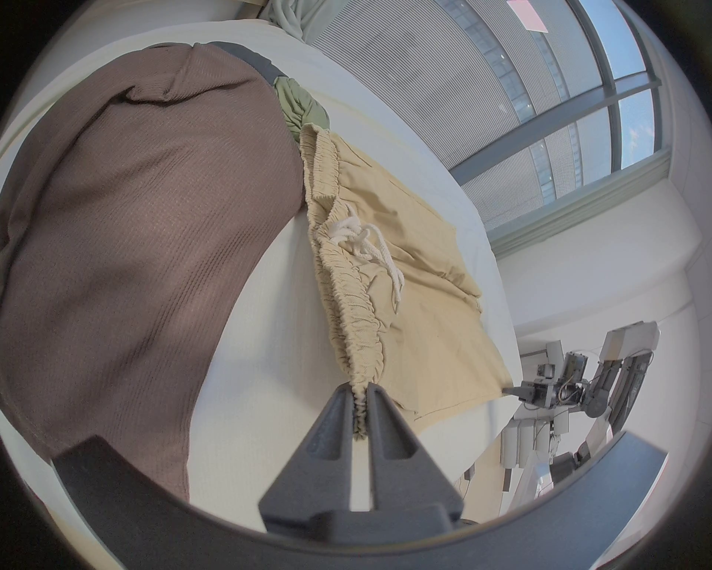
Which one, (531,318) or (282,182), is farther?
(531,318)

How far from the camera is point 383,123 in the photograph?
0.492 metres

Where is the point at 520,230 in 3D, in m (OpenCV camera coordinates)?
(1.478, -0.493, 1.359)

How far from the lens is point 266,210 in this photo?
0.457ft

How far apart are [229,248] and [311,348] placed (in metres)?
0.097

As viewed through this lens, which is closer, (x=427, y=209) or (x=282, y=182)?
(x=282, y=182)

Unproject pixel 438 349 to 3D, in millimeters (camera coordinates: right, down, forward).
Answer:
(114, 88, 245)

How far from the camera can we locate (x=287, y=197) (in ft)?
0.531

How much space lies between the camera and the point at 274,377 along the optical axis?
12.3cm

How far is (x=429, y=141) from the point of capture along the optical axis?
108.1 centimetres

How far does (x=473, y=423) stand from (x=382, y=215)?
1.360 feet

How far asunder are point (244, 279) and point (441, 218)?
493 mm

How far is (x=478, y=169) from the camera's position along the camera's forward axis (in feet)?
3.594

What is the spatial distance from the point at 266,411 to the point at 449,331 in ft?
0.878

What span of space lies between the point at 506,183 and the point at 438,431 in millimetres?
1742

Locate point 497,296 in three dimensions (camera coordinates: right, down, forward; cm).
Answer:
(62.4, 5.0, 73.0)

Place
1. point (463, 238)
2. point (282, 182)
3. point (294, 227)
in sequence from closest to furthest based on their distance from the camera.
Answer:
point (282, 182), point (294, 227), point (463, 238)

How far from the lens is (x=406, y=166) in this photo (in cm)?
45.2

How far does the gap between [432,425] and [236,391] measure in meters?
0.247

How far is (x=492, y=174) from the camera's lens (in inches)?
44.08

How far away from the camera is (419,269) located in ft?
0.835

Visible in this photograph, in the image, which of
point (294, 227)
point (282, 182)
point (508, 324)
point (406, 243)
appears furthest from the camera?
point (508, 324)

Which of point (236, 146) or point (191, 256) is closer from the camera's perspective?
point (191, 256)
